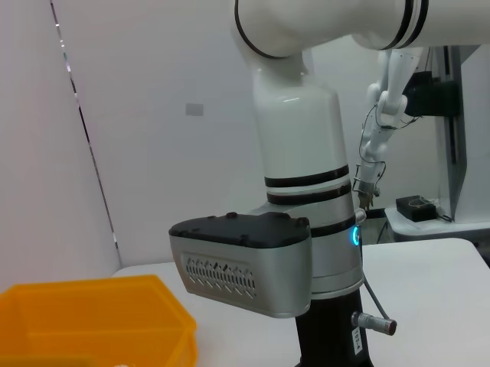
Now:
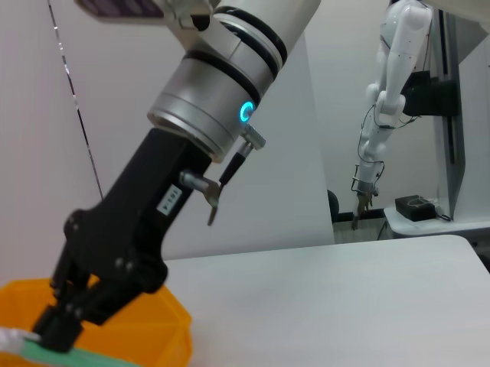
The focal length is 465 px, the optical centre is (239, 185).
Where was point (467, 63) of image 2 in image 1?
[469, 64]
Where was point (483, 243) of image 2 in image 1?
[484, 244]
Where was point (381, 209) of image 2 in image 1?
[382, 209]
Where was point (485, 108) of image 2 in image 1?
[486, 108]
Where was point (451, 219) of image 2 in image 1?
[452, 219]
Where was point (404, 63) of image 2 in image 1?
[406, 64]
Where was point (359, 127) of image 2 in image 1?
[360, 127]
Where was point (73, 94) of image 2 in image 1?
[75, 92]
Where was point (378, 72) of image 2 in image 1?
[379, 72]
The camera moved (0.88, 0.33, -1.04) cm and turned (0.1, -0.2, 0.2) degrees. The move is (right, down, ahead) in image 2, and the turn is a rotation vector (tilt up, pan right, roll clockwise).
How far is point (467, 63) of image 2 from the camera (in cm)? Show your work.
Match in image 1: (469, 64)
Lens distortion: small
Corrected for the turn = (469, 64) rotated by (-0.1, 0.2, -0.2) degrees = (470, 64)
Disparity in x = 470 - 467 = 3 px, too small to triangulate
Estimated depth ≈ 177.5 cm
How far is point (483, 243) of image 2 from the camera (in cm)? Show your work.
Match in image 1: (484, 244)
Lens distortion: small
Corrected for the turn = (484, 244) rotated by (-0.1, 0.2, -0.2) degrees = (486, 244)
Disparity in x = 486 - 483 = 3 px, too small to triangulate
Estimated depth ≈ 193.4 cm
